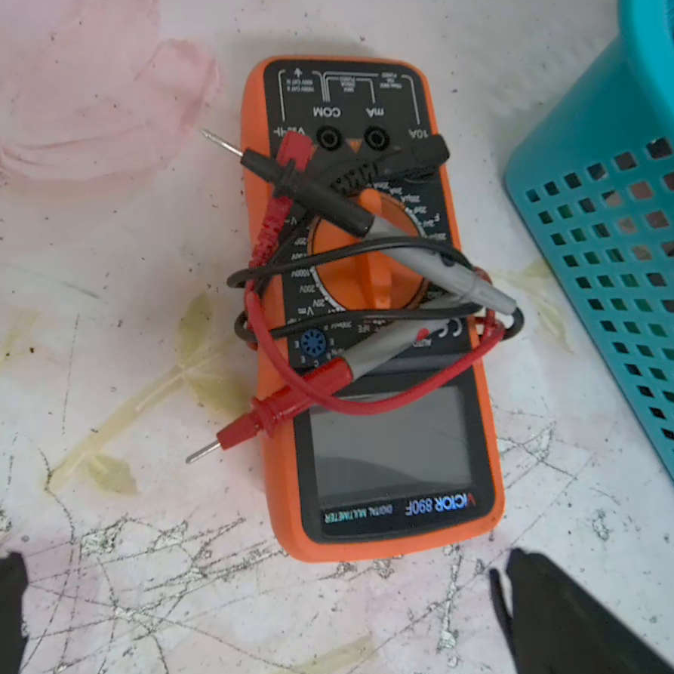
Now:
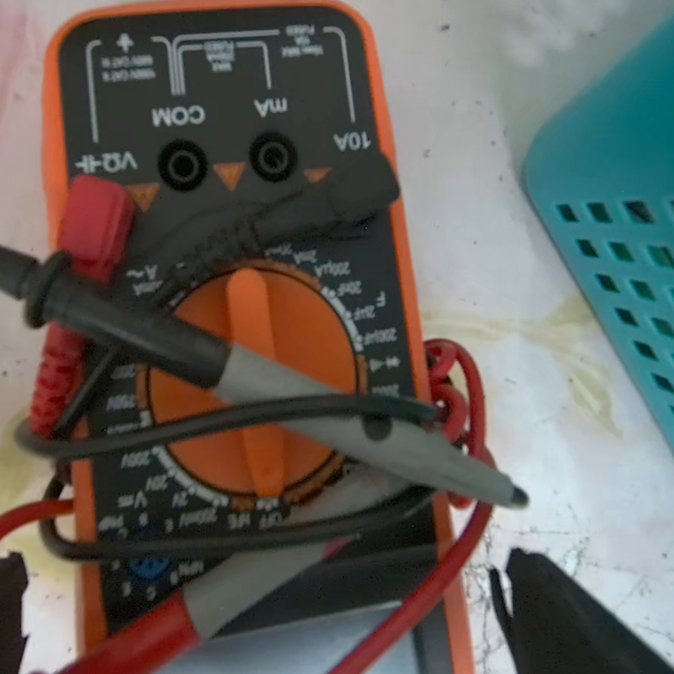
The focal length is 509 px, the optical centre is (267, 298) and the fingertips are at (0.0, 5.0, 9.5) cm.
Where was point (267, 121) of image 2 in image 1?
[373, 119]
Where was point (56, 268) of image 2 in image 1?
[288, 167]
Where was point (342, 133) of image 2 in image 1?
[413, 129]
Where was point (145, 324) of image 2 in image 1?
[332, 196]
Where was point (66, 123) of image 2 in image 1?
[267, 109]
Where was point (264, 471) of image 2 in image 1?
[380, 296]
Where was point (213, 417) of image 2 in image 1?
[364, 246]
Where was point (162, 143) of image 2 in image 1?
[318, 125]
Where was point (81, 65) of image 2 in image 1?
[275, 81]
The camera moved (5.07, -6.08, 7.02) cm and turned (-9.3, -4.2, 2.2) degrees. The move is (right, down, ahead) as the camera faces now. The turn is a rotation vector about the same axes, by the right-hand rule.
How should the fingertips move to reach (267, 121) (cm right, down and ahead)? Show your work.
In image 1: (373, 119)
Lens distortion: small
Without the rotation = (373, 119) rotated by (9.3, 4.2, -2.2) degrees = (413, 10)
Disparity in x = 413 - 267 = 146 px
Pixels from centre = 413 - 267 = 146 px
Depth = (focal length × move right - pixels from centre × move ahead) / disparity = (509 × 5.07 - 146 × 7.02) / 146 = (2580.63 - 1024.92) / 146 = 1555.71 / 146 = 10.7 cm
Right of the camera ≈ 0.0 cm
Down from the camera ≈ -3.5 cm
Offset = (right, down, depth) - fingertips = (0.0, -3.5, 10.7) - (0.0, 5.0, 9.5) = (0.0, -8.5, 1.2) cm
Between the fingers? no
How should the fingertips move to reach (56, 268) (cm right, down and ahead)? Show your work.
In image 1: (288, 167)
Lens distortion: small
Without the rotation = (288, 167) rotated by (9.3, 4.2, -2.2) degrees = (321, 72)
Disparity in x = 321 - 56 = 265 px
Pixels from centre = 321 - 267 = 54 px
Depth = (focal length × move right - pixels from centre × move ahead) / disparity = (509 × 5.07 - 54 × 7.02) / 265 = (2580.63 - 379.08) / 265 = 2201.55 / 265 = 8.3 cm
Right of the camera = (x - centre x) × depth / focal length = (56 - 267) × 8.3 / 509 = -3.4 cm
Down from the camera = (y - centre y) × depth / focal length = (268 - 298) × 8.3 / 509 = -0.5 cm
Offset = (right, down, depth) - fingertips = (-3.4, -0.5, 8.3) - (0.0, 5.0, 9.5) = (-3.4, -5.5, -1.2) cm
Between the fingers? no
